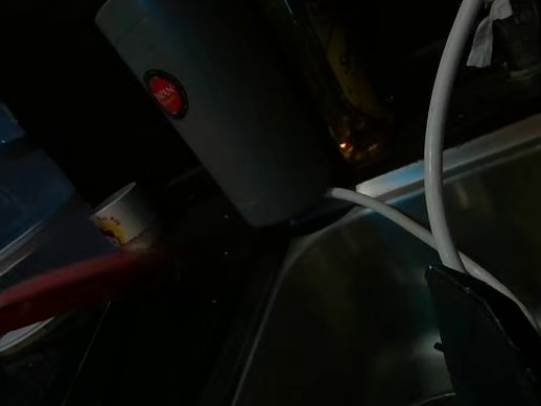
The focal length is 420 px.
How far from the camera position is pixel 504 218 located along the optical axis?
0.374m

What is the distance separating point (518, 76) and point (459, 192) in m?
0.117

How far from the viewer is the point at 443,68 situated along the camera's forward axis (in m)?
0.271

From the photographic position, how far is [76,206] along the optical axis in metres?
0.603

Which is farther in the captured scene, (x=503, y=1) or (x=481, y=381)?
(x=503, y=1)

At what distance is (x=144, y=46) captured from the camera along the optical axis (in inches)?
14.20

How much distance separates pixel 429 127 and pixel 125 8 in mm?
258

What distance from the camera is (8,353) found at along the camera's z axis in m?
0.512

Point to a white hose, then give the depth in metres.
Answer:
(434,176), 0.269 metres

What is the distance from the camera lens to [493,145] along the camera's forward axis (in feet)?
1.191

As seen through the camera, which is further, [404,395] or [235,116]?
[404,395]

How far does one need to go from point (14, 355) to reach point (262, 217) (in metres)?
0.352

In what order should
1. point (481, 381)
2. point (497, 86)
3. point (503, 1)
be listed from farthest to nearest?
point (497, 86)
point (503, 1)
point (481, 381)

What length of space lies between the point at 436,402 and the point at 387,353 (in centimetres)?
13.7

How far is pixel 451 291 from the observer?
9.0 cm

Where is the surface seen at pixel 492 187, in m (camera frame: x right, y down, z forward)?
(0.194, -0.014, 0.367)

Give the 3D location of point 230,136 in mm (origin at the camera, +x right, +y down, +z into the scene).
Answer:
(-37, -61, 385)

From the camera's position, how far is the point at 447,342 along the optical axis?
3.65 inches
